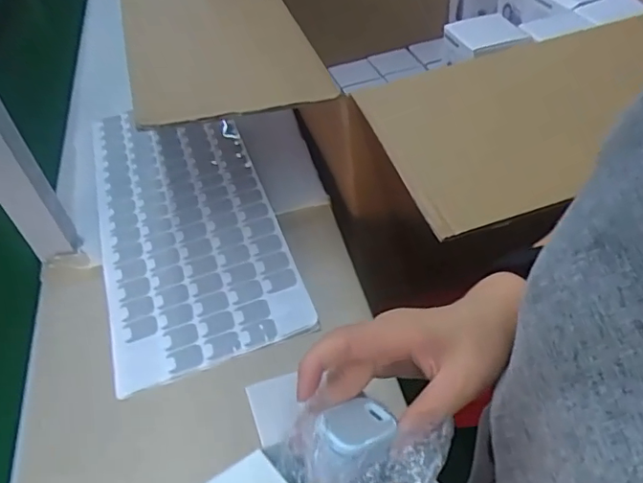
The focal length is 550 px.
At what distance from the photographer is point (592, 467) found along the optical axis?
0.16m

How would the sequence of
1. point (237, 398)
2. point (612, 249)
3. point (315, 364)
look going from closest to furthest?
point (612, 249), point (315, 364), point (237, 398)

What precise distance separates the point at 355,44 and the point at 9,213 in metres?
0.70

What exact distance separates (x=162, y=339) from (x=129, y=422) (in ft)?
0.26

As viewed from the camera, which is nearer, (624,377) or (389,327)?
(624,377)

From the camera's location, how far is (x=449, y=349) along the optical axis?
0.927 ft

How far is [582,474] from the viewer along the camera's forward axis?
0.541 feet

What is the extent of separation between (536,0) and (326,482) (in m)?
0.66

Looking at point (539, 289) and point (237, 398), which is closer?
point (539, 289)

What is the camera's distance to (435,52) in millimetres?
929

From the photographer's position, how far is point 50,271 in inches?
23.97

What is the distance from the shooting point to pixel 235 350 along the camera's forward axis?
1.729 feet

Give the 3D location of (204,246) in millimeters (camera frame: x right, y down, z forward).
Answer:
(-132, 6, 614)

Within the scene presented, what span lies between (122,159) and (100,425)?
15.18 inches

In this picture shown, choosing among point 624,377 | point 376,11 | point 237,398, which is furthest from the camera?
point 376,11

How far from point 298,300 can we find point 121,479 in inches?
8.94

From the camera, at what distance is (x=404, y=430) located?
0.874 feet

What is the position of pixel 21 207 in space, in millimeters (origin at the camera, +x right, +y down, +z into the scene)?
(-324, -37, 590)

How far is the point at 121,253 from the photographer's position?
0.62 meters

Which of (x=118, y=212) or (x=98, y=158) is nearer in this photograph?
(x=118, y=212)

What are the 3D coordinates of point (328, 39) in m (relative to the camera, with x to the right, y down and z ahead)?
(0.013, -0.370, 1.002)

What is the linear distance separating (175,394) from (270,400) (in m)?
0.26

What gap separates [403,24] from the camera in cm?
104.3
